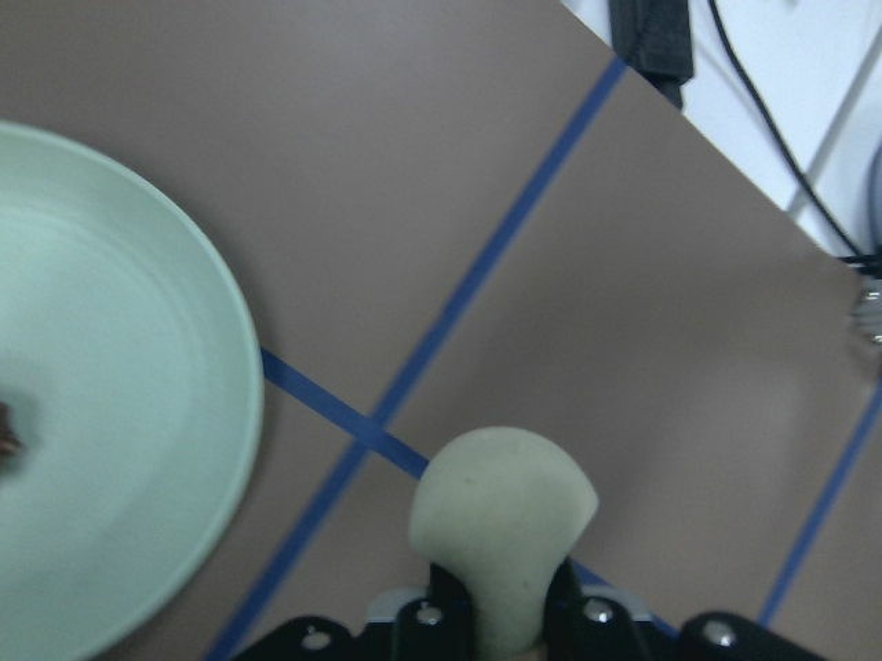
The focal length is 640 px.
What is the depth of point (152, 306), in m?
0.25
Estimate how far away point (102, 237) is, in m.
0.24
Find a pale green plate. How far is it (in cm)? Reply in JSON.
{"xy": [132, 384], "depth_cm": 24.6}
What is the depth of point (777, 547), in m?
0.36
